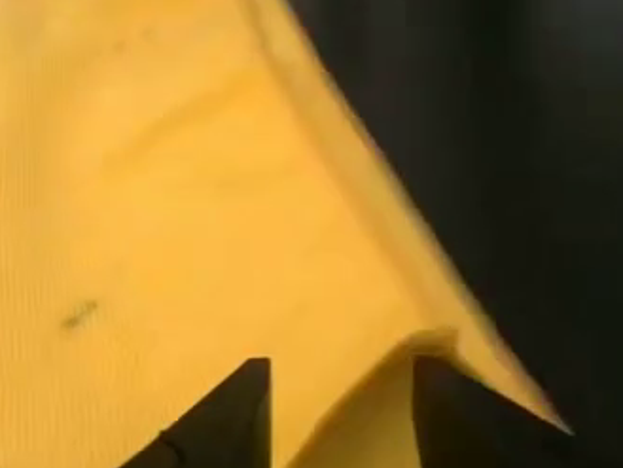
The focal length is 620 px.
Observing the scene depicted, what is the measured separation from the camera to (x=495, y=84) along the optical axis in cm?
22.9

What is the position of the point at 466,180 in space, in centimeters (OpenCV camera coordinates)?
(5.0, -1.7, 20.1)

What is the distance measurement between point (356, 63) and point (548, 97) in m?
0.076

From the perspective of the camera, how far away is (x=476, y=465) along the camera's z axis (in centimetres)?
7.7

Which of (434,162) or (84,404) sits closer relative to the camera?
(84,404)

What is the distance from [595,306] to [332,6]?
18.6 centimetres

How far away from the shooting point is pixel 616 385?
0.146m

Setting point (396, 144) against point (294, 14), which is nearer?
point (396, 144)

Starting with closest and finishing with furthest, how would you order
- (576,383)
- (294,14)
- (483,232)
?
1. (576,383)
2. (483,232)
3. (294,14)

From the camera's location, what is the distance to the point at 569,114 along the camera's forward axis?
21.0cm

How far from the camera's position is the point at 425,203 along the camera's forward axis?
198 millimetres

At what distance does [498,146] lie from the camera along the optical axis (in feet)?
0.682

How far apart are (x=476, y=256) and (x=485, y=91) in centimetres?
7.5

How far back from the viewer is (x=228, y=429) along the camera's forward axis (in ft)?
0.246

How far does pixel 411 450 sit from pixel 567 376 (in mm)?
43

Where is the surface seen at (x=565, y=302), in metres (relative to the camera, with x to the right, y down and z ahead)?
(0.067, 0.018, 0.164)

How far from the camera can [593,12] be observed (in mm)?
243

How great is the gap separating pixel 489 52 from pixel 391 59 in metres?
0.037

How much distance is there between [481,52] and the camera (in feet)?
0.796

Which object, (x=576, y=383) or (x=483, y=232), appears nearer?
(x=576, y=383)

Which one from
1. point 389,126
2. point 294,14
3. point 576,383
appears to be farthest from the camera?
point 294,14

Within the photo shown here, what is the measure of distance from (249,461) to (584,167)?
0.519ft

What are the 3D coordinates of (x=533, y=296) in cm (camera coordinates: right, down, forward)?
(6.0, 1.7, 16.8)
